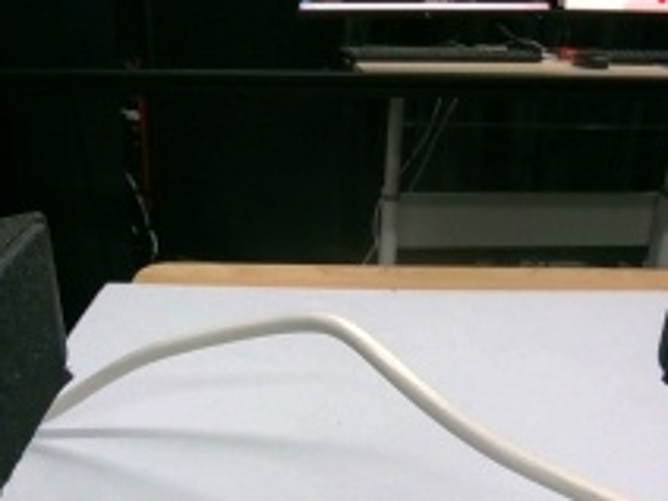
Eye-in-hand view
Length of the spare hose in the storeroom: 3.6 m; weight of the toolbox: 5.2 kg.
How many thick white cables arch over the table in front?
One.
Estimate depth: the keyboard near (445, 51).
5.4 feet.
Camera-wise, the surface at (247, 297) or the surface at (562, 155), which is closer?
The surface at (247, 297).
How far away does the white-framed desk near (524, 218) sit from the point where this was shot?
6.8 feet.
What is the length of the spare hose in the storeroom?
The spare hose is 3.6 m long.
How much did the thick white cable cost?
Can't tell from the photo.
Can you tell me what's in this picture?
A thick white cable arches over a white-topped table, with a desk holding keyboards and screens against a dark background behind it.
